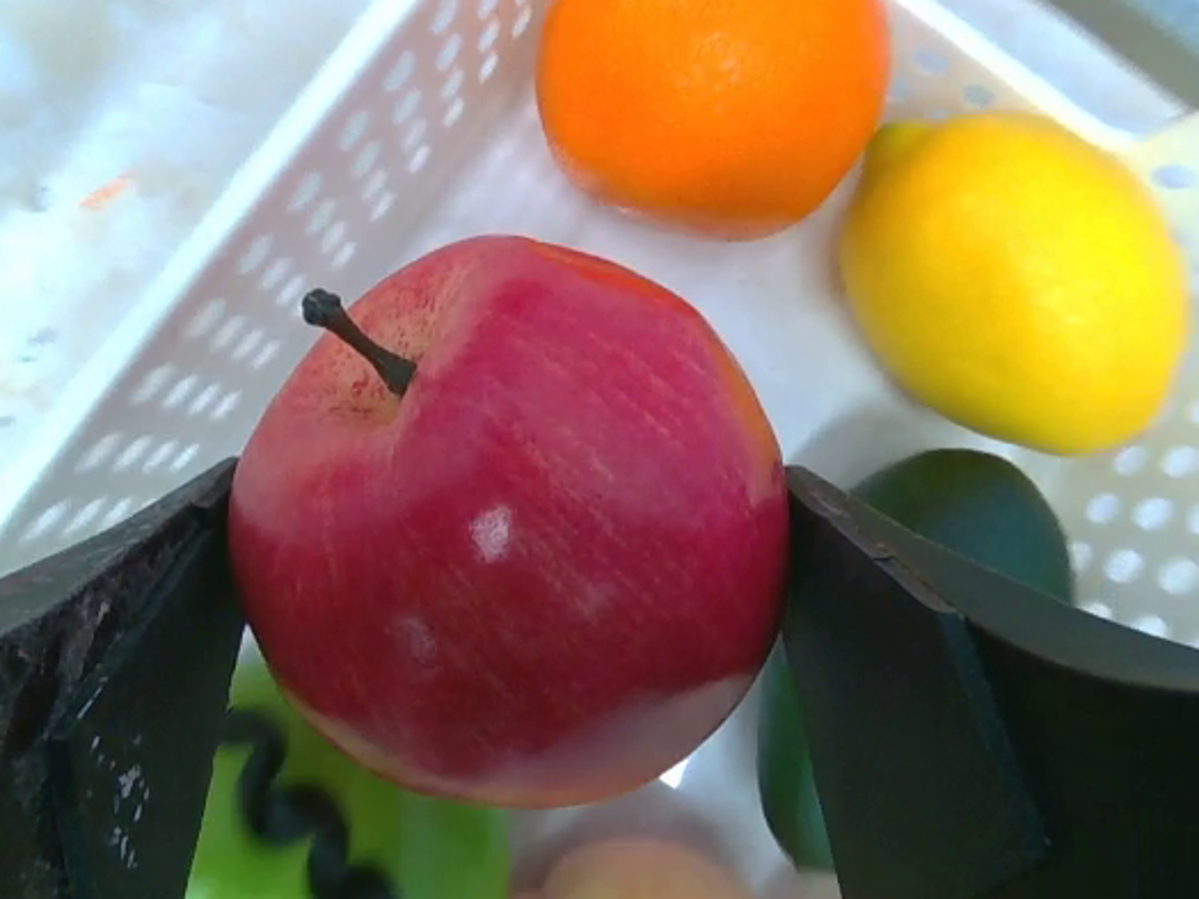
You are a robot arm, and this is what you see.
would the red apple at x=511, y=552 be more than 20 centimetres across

no

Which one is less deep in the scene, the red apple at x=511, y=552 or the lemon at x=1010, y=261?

the red apple

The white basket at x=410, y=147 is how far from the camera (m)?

0.203 metres

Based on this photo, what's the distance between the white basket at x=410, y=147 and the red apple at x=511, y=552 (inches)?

5.1 inches

